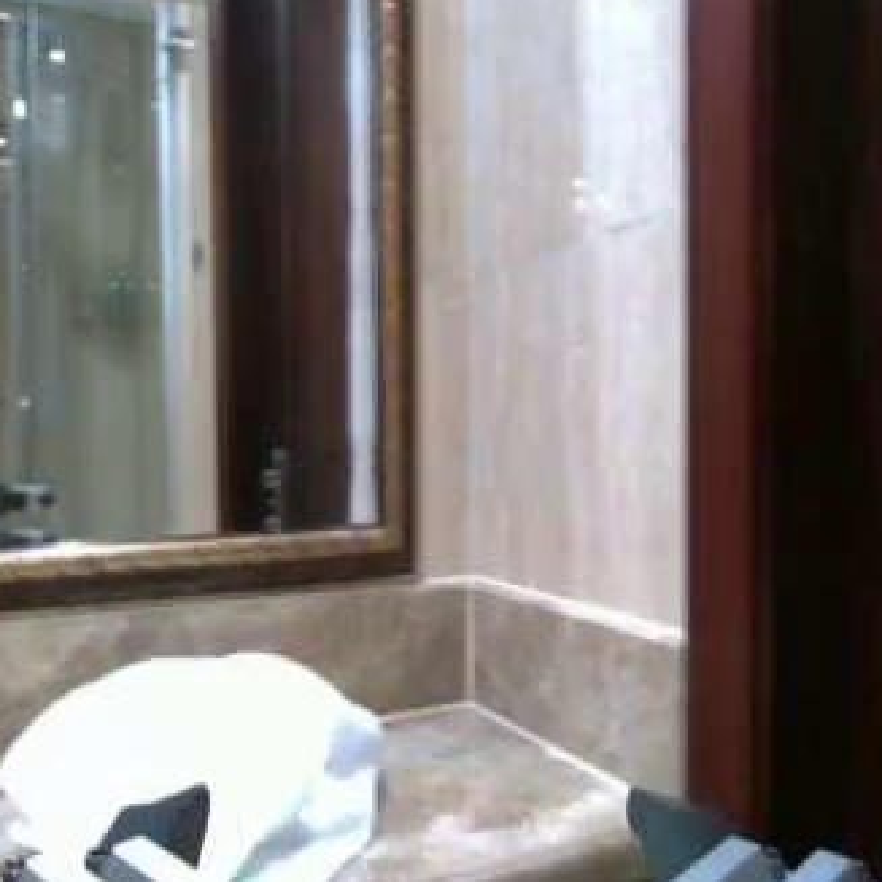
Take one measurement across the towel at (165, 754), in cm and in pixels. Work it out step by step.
True span ≈ 26.7 cm
Edge pixels: (33, 723), (374, 805)
Apparent span = √((374 - 33)² + (805 - 723)²) = 351 px
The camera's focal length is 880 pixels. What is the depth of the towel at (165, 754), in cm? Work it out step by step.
Depth = focal length × true span / apparent span = 880 × 26.7 / 351 = 66.9 cm
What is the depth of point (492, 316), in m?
0.999
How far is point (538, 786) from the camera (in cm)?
80.1
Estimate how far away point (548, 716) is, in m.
0.900
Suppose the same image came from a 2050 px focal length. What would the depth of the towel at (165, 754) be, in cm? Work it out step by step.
Depth = focal length × true span / apparent span = 2050 × 26.7 / 351 = 155.9 cm
